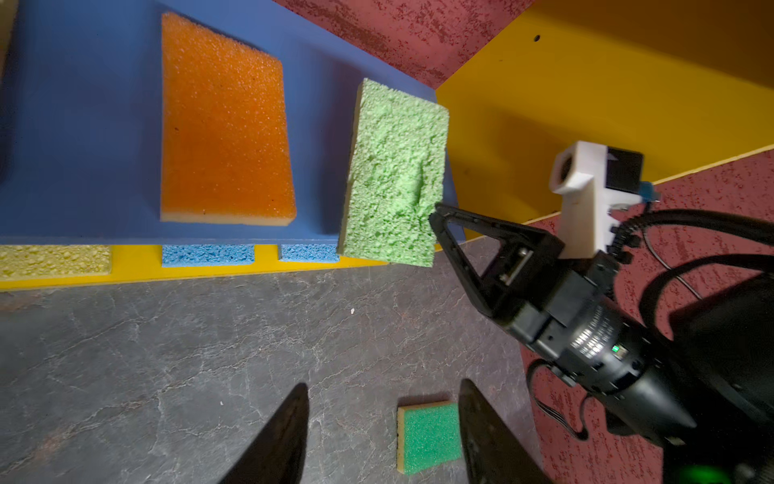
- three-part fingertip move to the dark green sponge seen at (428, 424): 2.5 inches to the right, then 12.3 inches down, then 6.9 inches forward
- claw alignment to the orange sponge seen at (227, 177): 3.6 inches to the left, then 1.8 inches up
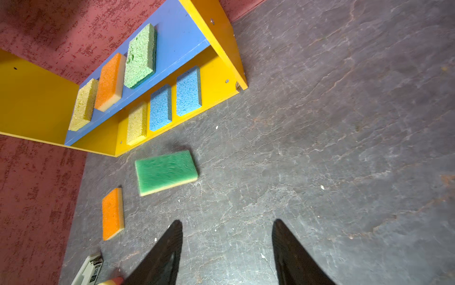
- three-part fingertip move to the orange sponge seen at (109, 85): 9.8 inches to the left, then 1.3 inches up, then 11.4 inches forward
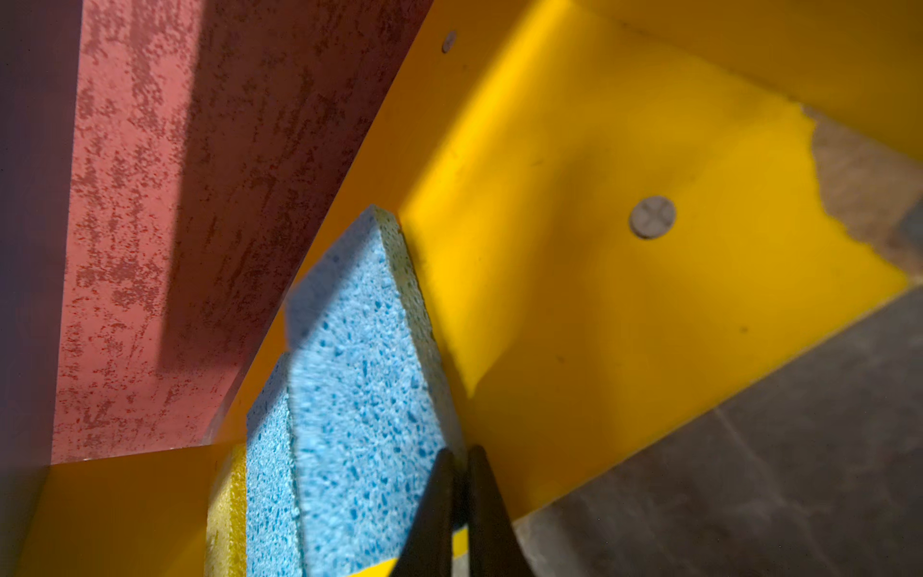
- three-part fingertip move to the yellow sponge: 6.2 inches to the left, then 6.1 inches down, then 2.4 inches forward
